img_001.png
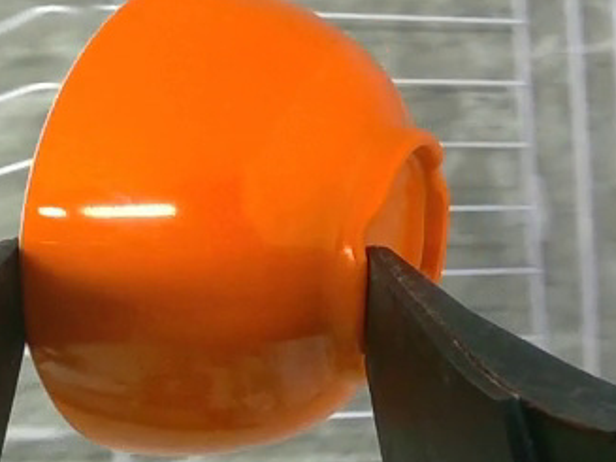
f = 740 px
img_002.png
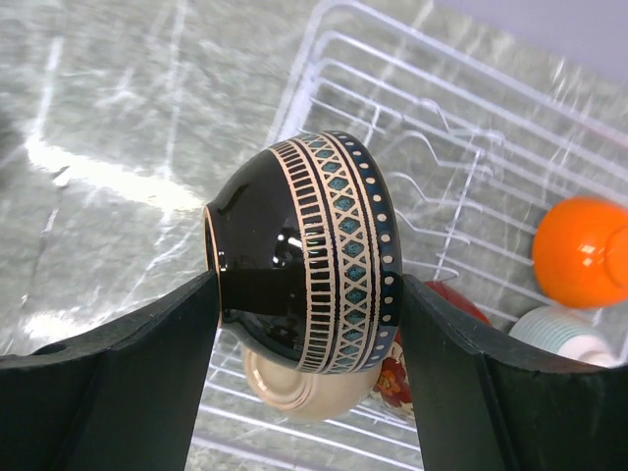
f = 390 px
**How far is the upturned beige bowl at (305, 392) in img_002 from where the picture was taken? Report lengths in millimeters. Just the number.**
251

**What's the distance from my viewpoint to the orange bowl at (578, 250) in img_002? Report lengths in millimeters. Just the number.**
357

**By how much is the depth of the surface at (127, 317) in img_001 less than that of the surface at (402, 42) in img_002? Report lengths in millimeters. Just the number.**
257

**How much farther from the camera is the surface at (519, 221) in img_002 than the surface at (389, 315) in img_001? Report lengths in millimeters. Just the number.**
284

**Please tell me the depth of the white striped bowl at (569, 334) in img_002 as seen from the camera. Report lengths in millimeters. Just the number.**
351

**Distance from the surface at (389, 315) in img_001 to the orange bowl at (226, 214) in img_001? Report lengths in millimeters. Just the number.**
33

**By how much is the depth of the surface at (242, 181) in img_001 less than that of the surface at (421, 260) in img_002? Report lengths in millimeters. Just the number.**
256

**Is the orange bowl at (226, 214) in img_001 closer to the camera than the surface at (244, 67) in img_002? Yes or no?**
Yes

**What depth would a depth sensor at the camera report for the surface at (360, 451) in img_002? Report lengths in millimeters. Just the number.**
378

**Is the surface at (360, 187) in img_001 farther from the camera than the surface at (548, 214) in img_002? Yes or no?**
No

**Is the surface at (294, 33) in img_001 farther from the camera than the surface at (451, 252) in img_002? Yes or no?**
No

